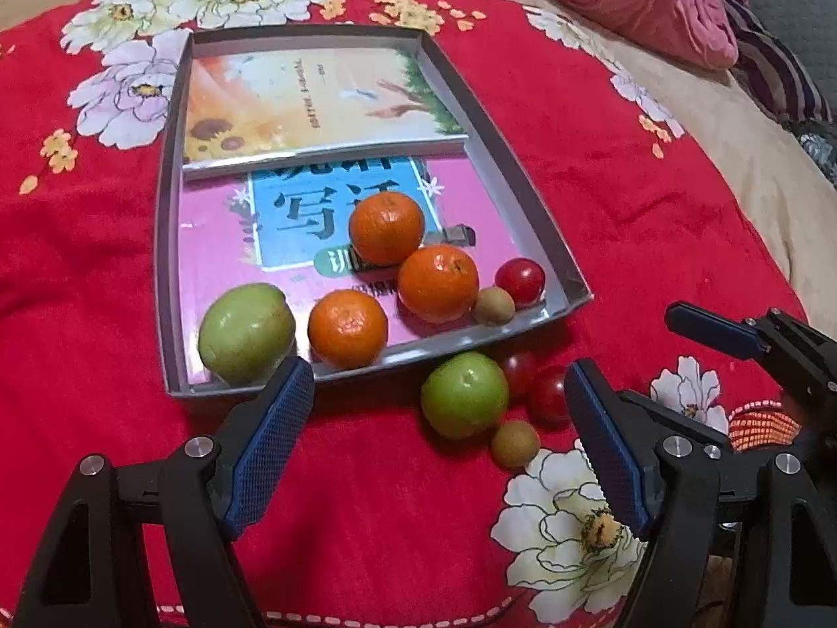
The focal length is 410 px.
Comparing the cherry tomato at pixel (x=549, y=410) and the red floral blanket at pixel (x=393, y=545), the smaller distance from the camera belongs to the red floral blanket.
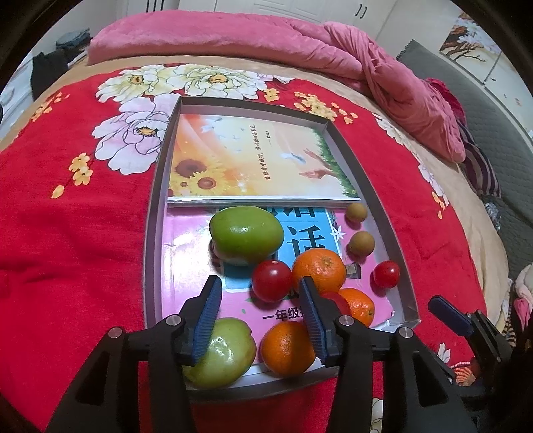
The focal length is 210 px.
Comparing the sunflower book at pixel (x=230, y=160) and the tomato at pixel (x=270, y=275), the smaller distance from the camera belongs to the tomato.
